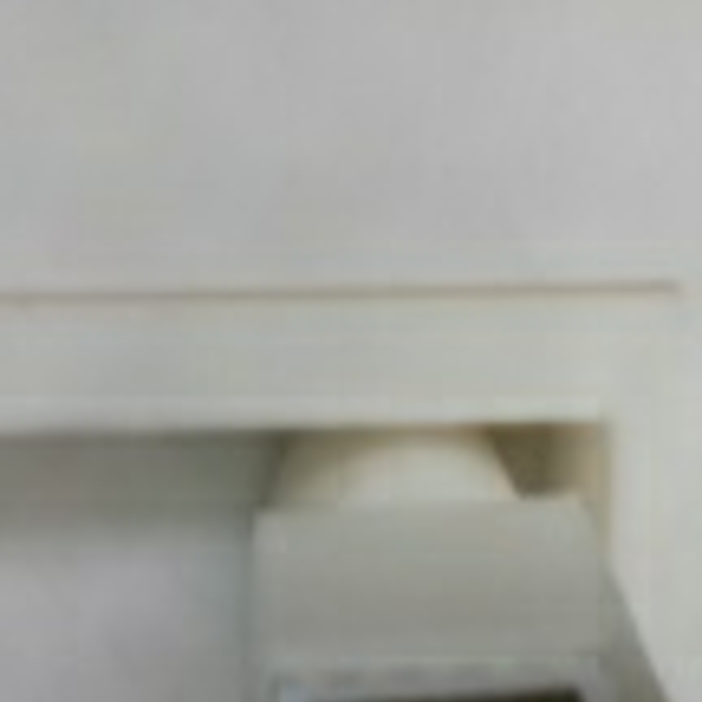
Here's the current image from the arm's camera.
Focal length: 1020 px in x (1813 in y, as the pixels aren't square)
Query: Looking at this photo, what's the depth of pixel (243, 146)?
A: 9 cm
B: 17 cm
Result: A
Query: Let me know the depth of pixel (126, 126).
A: 5 cm
B: 9 cm
Result: B
Query: What's the range from the camera to pixel (399, 529)?
A: 34 cm
B: 9 cm
C: 14 cm
D: 22 cm
Result: B
